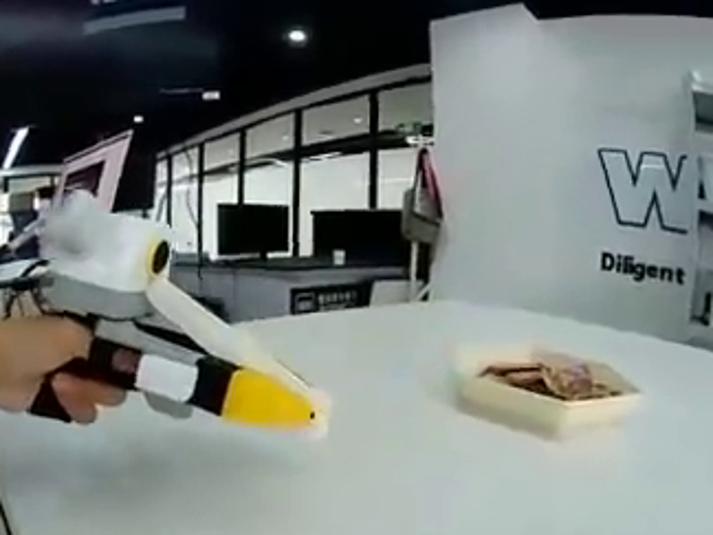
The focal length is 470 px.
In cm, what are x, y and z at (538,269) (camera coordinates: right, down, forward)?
(109.0, -2.8, 265.2)

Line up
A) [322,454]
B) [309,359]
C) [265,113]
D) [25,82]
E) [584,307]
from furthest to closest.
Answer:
[265,113] > [584,307] > [25,82] > [309,359] > [322,454]

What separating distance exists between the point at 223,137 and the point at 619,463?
17.624 feet

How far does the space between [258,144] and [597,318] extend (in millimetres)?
3683

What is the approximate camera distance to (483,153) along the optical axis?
281.6cm

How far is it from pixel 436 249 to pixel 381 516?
283.4 cm

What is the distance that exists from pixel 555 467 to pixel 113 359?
309mm

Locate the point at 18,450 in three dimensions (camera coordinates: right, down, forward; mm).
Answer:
(-258, 127, 264)

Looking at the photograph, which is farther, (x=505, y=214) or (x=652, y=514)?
(x=505, y=214)

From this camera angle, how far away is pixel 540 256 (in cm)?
263.8

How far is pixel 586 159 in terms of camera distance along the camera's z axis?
2450 millimetres

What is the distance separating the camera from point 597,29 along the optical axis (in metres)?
2.316

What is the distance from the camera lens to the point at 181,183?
17.890 feet

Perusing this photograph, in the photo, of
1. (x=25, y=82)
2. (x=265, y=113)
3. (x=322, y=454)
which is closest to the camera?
(x=322, y=454)

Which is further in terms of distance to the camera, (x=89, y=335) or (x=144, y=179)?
(x=144, y=179)

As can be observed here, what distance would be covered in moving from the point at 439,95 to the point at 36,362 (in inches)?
121.56

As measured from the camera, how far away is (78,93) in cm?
72.6

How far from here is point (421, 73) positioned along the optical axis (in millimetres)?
3629

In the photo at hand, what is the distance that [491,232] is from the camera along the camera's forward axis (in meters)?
2.806

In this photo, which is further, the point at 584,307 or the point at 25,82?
the point at 584,307

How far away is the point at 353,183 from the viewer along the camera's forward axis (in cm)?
405.0

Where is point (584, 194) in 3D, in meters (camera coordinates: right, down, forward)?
(1.324, -0.483, 2.473)

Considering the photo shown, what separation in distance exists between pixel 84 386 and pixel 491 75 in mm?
3015
